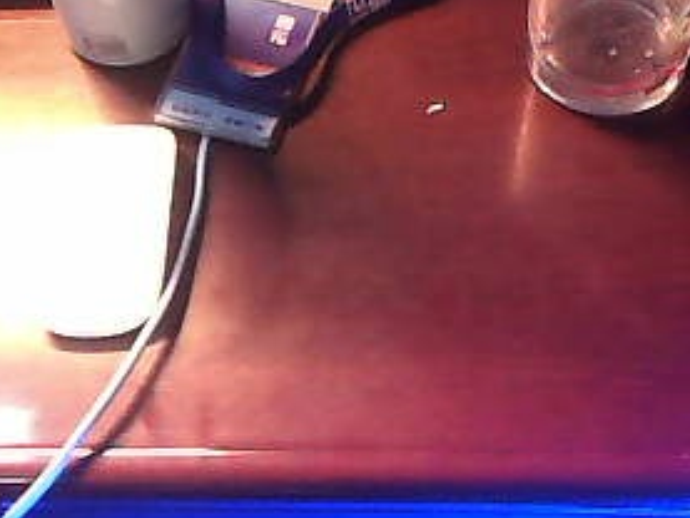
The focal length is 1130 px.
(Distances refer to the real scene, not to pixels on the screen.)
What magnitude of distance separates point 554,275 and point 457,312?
0.145 feet

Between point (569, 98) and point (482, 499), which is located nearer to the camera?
point (482, 499)

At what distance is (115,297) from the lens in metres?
0.46

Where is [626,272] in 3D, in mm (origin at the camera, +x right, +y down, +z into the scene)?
(116, 6, 464)

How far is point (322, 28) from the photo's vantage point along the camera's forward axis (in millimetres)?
538

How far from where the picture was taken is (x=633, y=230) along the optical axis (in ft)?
1.56

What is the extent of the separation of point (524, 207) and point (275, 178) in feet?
0.36

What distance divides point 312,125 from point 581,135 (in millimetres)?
122

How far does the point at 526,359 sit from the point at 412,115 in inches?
5.32

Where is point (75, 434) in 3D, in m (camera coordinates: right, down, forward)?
(-0.102, 0.067, 0.430)

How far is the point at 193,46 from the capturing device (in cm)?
53.5

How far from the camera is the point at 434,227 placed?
0.48m

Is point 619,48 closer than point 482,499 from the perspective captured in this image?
No

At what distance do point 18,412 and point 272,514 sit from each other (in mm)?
107

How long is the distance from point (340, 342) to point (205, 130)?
12.4cm

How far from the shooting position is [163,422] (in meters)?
0.44

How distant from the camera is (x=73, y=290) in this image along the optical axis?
465 millimetres

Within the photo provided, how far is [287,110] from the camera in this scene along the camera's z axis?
20.34 inches

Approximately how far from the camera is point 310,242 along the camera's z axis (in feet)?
1.57

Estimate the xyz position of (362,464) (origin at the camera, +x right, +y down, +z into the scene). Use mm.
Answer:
(7, 77, 423)
